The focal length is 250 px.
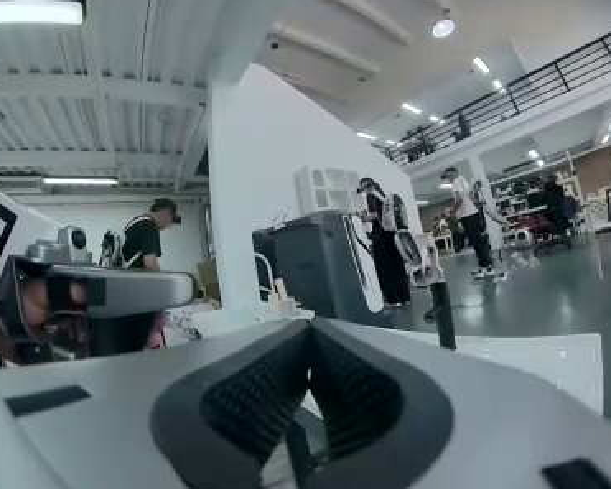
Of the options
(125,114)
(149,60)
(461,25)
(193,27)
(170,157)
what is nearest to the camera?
(193,27)

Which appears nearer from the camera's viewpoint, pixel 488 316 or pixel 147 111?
pixel 488 316

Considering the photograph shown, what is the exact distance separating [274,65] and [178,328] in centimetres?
649.3

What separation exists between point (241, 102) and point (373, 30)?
5493 mm

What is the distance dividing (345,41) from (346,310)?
6.651 metres

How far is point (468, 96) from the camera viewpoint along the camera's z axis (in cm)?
645.9

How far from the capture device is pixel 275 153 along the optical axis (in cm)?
300.5

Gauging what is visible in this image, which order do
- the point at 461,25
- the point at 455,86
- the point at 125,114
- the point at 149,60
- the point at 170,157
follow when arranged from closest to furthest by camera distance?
the point at 149,60 < the point at 125,114 < the point at 170,157 < the point at 461,25 < the point at 455,86

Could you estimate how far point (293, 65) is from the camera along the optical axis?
558.3cm

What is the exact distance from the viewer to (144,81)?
5.946ft

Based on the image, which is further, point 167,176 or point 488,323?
point 167,176

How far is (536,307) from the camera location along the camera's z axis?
1.585 m

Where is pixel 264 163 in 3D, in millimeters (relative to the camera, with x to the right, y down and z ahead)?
(-509, -971, 2885)

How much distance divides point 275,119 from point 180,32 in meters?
1.791

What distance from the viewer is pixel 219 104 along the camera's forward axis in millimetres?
1783

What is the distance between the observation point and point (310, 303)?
170.9 centimetres

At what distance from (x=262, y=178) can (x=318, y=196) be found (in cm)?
71.2

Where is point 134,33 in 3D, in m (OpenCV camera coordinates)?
(-1.370, -1.558, 1.280)

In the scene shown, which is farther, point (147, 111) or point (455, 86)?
point (455, 86)

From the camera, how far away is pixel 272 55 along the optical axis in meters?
5.110

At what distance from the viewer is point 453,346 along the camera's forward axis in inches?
21.45

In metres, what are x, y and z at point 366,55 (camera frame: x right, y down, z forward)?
(1.700, -5.250, 5.570)

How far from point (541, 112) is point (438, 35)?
2.706m
